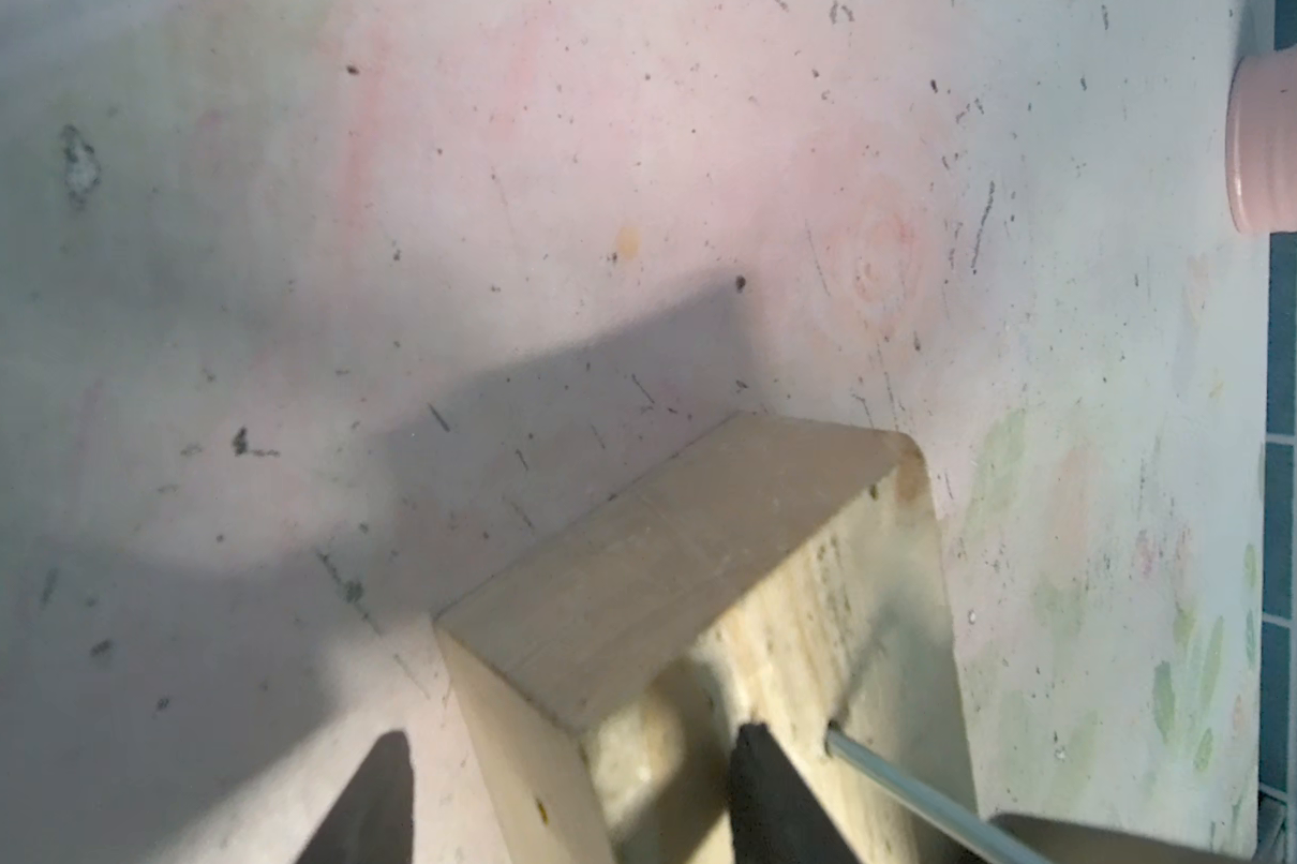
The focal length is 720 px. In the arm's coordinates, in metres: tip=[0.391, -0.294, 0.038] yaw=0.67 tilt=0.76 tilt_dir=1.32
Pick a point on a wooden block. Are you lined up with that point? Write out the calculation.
Wooden block: at (744, 593)
Where the gripper would land if lowered vertically: (567, 742)
Offset right in the picture ≈ 0.018 m
Offset up in the picture ≈ 0.019 m
Picture right, in the arm's axes = (cos(yaw), sin(yaw)) = (cos(0.67), sin(0.67)) = (0.784, 0.621)
Picture up, in the arm's axes = (-sin(yaw), cos(yaw)) = (-0.621, 0.784)
Move = offset right × picture right + offset up × picture up = 0.018 × (0.784, 0.621) + 0.019 × (-0.621, 0.784) = (0.002, 0.026) m
New position = tip + move = (0.391, -0.294) + (0.002, 0.026) = (0.393, -0.268) m
Length of the move = √(0.002² + 0.026²) = 0.026 m
Lined up (within 0.02 m)? 0.026 ≥ 0.02, so no
